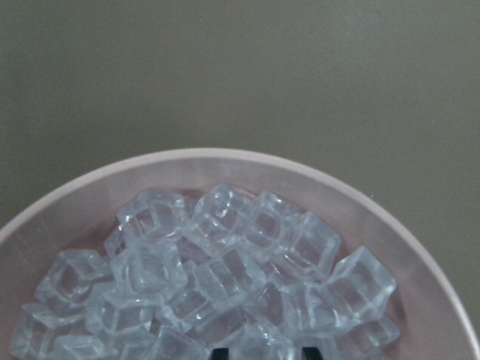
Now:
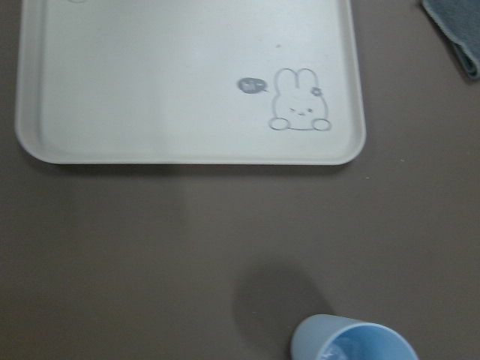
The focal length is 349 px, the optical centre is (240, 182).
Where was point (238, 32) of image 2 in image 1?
out of view
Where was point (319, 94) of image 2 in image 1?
out of view
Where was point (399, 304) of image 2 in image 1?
out of view
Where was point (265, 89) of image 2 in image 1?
out of view
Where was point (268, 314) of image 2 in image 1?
out of view
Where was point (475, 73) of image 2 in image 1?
out of view
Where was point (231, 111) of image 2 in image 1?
out of view
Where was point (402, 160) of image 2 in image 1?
out of view
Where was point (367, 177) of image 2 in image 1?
out of view
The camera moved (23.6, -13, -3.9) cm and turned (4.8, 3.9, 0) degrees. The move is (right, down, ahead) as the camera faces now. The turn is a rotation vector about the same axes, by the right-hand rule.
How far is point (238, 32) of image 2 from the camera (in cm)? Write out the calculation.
Same point in image 1: out of view, so can't triangulate
Depth by eye ≈ 34.1 cm
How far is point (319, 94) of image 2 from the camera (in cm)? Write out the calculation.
Same point in image 1: out of view, so can't triangulate
Depth by eye ≈ 34.1 cm
